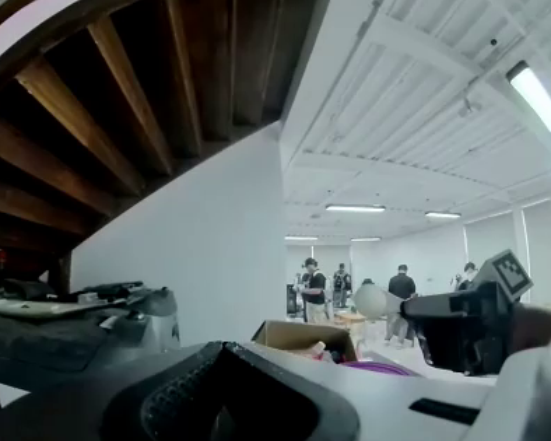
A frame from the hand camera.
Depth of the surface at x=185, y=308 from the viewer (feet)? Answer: Looks like 4.4 feet.
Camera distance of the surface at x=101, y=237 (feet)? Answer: About 4.1 feet from the camera.
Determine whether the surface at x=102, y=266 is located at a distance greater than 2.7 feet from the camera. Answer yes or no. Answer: Yes.
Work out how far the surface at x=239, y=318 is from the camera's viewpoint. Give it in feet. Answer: Its depth is about 4.8 feet.
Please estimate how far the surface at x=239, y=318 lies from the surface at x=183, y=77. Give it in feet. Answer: I get 5.1 feet.
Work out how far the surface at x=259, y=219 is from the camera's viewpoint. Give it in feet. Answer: Around 5.4 feet.
